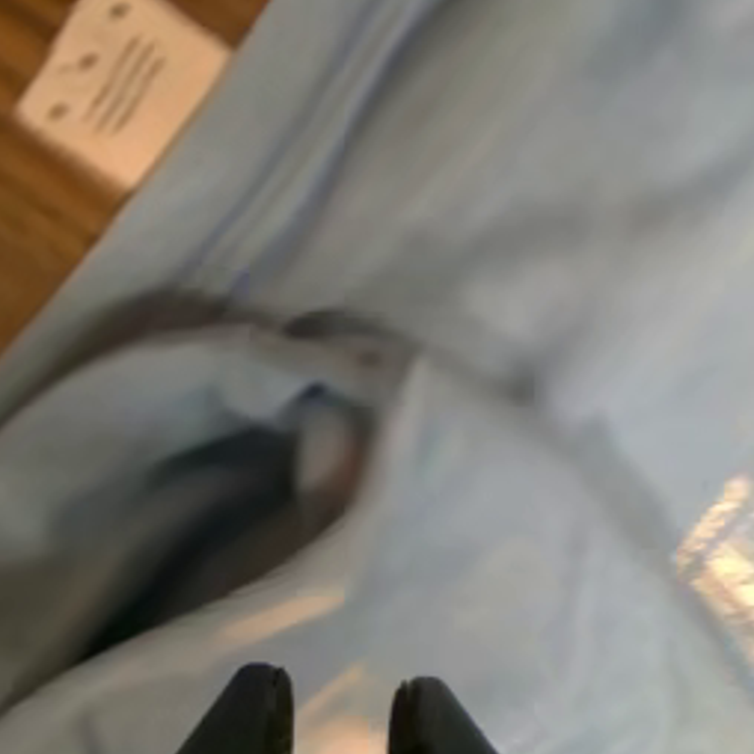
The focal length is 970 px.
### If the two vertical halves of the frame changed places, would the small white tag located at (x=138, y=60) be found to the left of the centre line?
No.

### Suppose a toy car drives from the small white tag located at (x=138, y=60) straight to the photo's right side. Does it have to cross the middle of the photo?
Yes.

